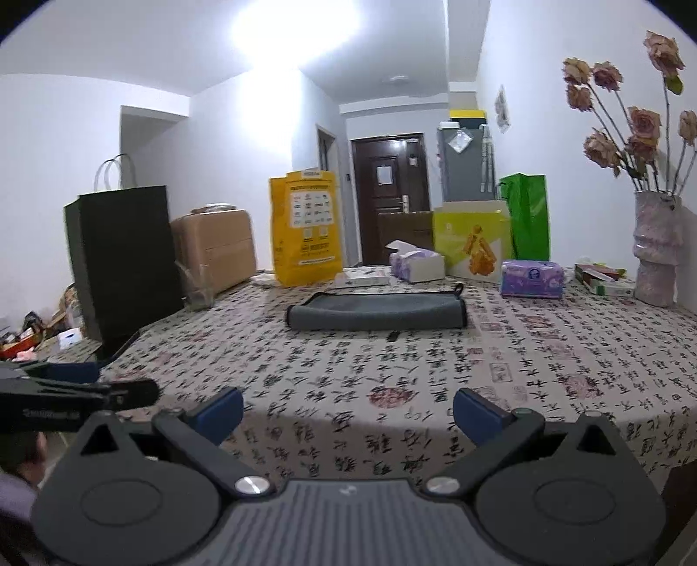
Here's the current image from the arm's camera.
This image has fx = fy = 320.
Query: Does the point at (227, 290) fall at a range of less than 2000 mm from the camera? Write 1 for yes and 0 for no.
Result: 1
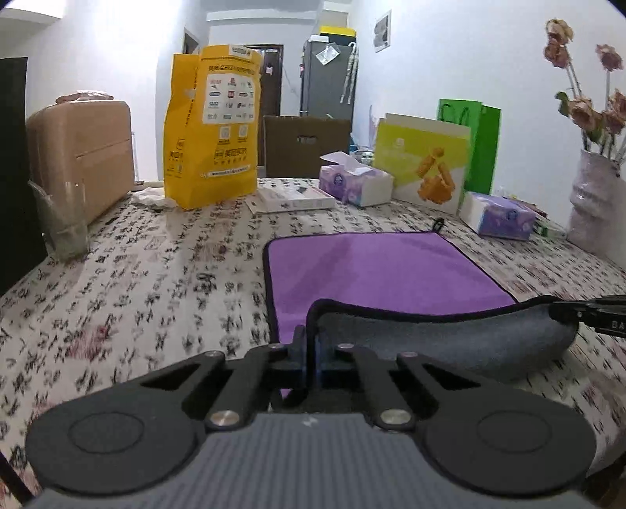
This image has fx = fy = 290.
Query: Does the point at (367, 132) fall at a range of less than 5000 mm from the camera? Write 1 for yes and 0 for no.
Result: 1
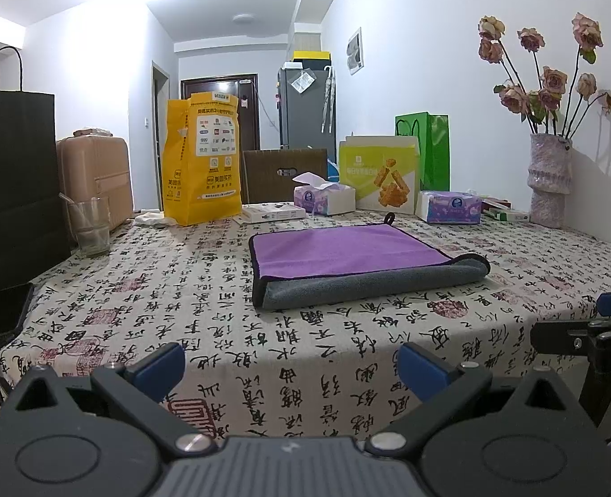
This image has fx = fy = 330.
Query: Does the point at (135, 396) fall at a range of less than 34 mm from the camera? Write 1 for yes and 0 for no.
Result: 0
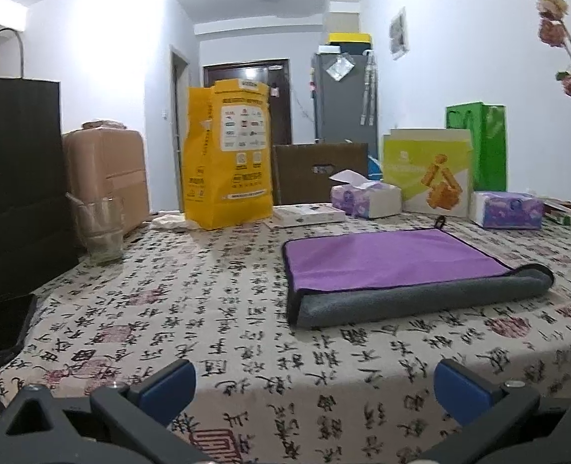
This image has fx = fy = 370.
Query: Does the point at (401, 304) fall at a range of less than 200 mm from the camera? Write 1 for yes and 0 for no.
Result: 0
